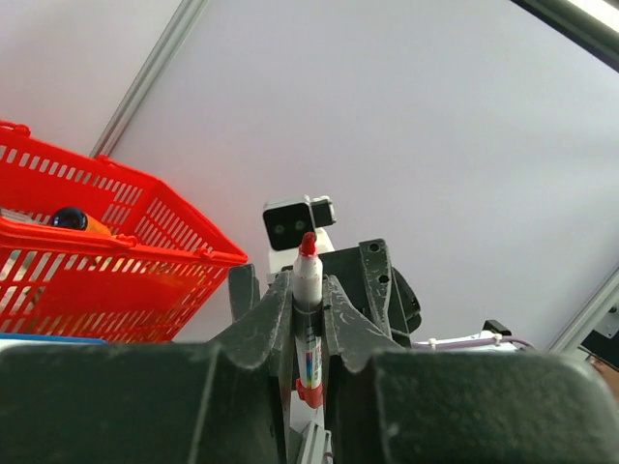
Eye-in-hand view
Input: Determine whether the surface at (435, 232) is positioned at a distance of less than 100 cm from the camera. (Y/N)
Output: Y
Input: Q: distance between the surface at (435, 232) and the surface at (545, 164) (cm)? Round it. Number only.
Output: 24
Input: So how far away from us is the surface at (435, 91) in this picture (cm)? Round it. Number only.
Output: 74
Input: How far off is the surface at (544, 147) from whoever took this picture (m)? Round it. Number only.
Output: 0.71
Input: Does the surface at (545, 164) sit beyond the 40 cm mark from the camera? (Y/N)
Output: Y
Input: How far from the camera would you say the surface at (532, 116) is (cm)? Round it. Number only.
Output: 71
